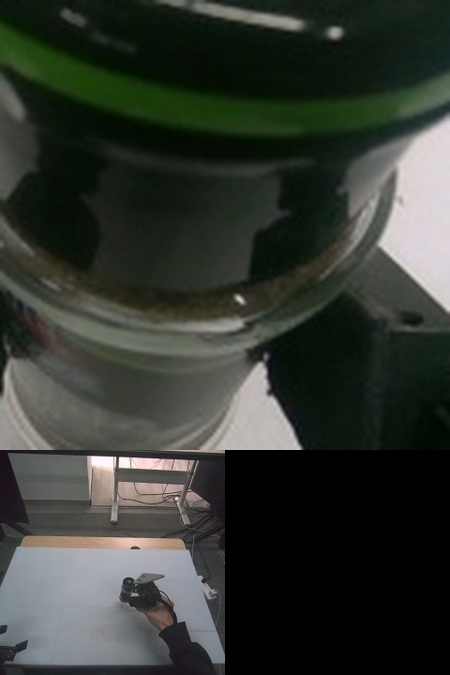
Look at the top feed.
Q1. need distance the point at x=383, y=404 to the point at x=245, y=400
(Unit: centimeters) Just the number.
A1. 10.7

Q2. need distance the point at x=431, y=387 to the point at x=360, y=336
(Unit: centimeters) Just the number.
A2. 0.8

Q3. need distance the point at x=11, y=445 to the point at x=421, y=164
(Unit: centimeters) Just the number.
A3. 13.8

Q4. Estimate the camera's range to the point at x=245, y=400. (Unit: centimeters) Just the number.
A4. 17.9

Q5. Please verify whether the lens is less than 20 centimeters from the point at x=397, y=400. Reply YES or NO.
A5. YES

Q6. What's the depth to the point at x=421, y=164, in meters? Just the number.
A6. 0.225

